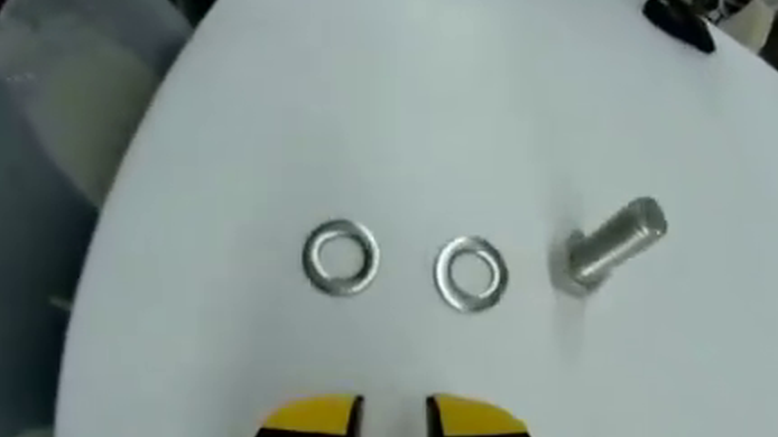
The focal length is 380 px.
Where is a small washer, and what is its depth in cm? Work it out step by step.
Position in the image: (329, 230)
Edges: (341, 219), (341, 295)
Apparent size = 295 - 219 = 76 px
Physical size ~ 3.6 cm
Depth = focal length * physical size / apparent size = 380 * 3.6 / 76 = 18.0 cm
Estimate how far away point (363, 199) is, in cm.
18.7
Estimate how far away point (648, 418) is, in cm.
14.7
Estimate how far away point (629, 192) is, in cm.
19.9
